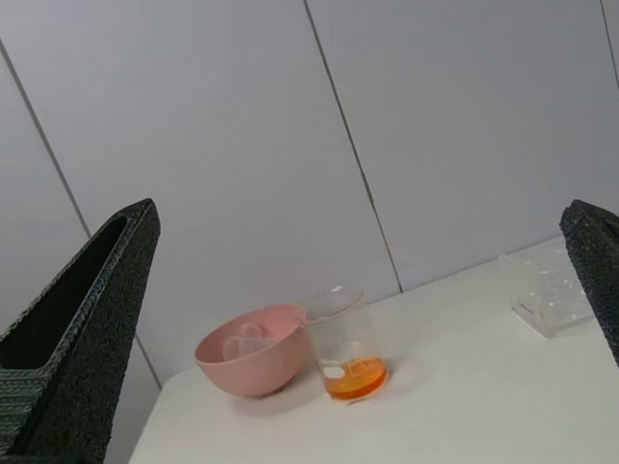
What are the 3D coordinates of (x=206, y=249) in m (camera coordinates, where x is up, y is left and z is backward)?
(-0.026, 0.151, -0.755)

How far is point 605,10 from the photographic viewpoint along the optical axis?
0.698m

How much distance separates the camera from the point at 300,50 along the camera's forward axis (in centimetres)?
69.2

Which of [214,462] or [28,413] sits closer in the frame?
[28,413]

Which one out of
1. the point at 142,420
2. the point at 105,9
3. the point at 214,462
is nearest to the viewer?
the point at 214,462

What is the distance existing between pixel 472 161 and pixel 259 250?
1.119ft

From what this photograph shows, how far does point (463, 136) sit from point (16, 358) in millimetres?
726

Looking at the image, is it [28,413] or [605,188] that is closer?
[28,413]

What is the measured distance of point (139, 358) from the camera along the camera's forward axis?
0.793m

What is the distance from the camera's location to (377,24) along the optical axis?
68.9 cm

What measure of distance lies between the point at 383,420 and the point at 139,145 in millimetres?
484

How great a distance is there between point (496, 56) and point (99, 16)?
0.541 m

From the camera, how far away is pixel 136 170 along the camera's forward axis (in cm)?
71.9

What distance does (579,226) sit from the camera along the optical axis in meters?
0.112

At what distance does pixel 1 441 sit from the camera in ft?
0.210

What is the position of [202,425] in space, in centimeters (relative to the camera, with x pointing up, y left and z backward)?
(-23.0, 12.6, -60.5)

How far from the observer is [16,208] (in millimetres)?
716

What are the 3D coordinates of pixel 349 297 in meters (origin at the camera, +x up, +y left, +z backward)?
(-0.075, -0.046, -0.584)

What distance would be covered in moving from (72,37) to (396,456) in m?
0.639

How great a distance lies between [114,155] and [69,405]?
68.9 centimetres

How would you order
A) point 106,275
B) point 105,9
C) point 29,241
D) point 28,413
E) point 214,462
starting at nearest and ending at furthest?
1. point 28,413
2. point 106,275
3. point 214,462
4. point 105,9
5. point 29,241

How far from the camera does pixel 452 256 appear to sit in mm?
780

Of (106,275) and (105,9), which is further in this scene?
(105,9)
